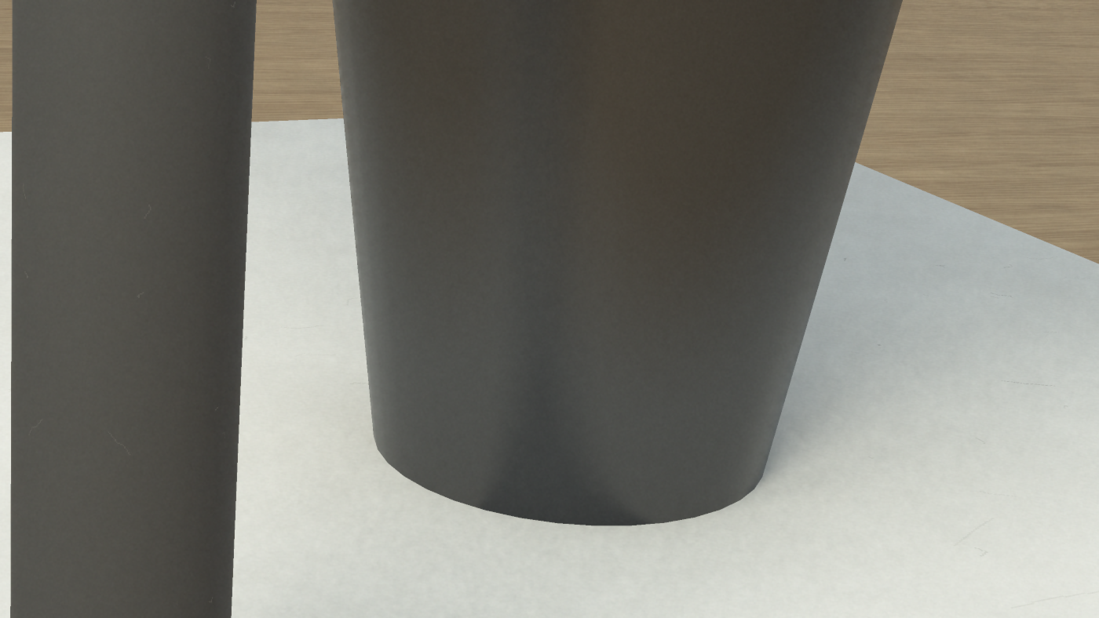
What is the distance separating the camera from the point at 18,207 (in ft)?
0.526

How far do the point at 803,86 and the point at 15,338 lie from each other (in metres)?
0.114

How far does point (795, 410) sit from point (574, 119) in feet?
0.292

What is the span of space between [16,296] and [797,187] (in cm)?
11.8

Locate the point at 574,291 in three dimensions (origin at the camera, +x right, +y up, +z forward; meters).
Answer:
(0.003, 0.002, 0.251)

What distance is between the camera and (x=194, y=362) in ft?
0.534

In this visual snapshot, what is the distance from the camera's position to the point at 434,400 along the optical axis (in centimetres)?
26.5

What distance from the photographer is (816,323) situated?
35.5 cm

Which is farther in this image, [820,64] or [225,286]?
[820,64]

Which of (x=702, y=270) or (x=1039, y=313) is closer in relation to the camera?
(x=702, y=270)

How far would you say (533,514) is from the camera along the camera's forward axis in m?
0.266

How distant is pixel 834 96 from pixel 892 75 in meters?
1.884

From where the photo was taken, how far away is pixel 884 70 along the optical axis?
2117 mm

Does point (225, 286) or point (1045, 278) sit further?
point (1045, 278)

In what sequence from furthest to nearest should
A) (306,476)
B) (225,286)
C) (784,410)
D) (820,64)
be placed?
(784,410) > (306,476) > (820,64) > (225,286)

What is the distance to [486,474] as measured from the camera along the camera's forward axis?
26.5cm

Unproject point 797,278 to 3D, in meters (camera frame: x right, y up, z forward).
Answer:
(0.032, 0.004, 0.264)

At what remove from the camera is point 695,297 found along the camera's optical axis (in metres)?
0.254

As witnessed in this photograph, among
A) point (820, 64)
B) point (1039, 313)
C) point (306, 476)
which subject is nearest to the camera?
point (820, 64)

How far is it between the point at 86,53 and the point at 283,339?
0.173 m

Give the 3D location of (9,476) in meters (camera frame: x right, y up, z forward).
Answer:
(-0.070, -0.022, 0.265)

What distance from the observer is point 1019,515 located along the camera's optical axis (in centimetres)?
28.1

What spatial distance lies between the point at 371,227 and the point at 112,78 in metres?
0.114
